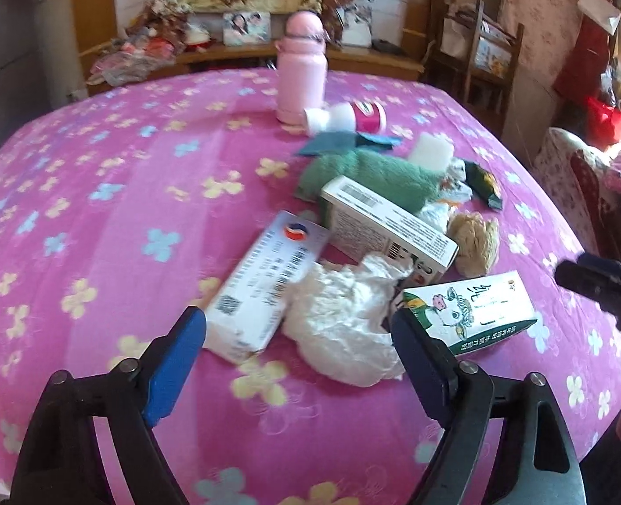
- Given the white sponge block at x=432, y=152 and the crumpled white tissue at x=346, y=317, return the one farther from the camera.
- Probably the white sponge block.
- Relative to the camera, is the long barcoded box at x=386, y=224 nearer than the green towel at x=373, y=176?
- yep
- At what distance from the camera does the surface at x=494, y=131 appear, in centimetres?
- Depth: 120.0 centimetres.
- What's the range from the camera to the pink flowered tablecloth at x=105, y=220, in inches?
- That's 8.7 inches.
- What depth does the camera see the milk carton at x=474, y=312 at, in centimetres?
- Maybe 15.1 centimetres.
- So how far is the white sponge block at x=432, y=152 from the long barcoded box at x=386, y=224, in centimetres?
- They're about 12.5 centimetres apart.
